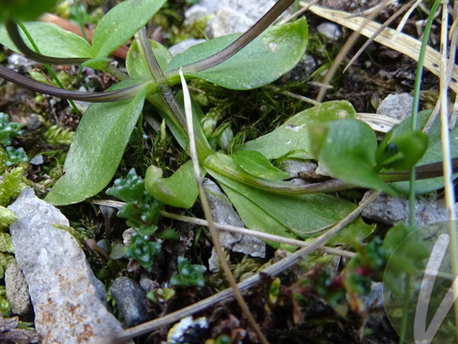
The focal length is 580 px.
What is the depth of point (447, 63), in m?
0.108
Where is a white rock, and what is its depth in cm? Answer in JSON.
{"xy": [230, 220], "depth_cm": 10.0}
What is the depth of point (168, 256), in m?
0.098
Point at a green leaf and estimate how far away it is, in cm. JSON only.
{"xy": [290, 211], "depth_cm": 9.8}
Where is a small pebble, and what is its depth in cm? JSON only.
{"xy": [130, 301], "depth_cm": 9.1}
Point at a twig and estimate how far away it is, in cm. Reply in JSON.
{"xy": [197, 304], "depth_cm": 8.8}
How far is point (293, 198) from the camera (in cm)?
10.0
